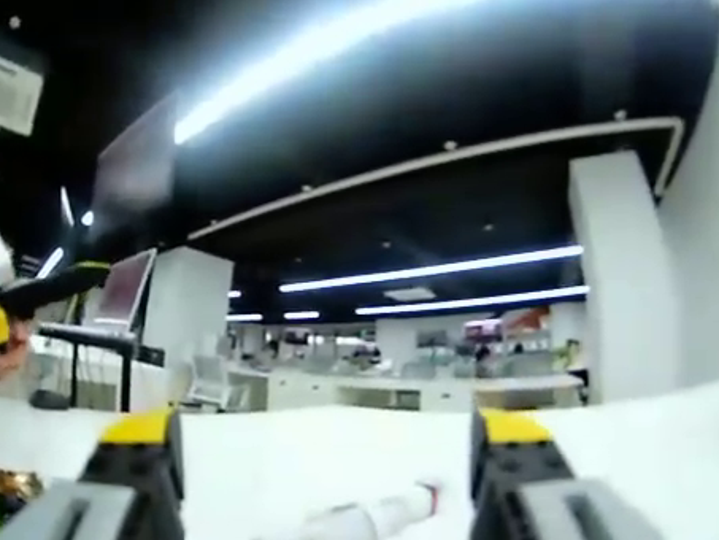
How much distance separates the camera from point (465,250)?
about 481.6cm

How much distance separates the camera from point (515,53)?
about 181.0cm

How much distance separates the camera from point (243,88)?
about 183.7cm

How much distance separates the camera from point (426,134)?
about 272.1cm

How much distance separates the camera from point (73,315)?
about 110.5cm

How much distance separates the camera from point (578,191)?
about 253.1cm

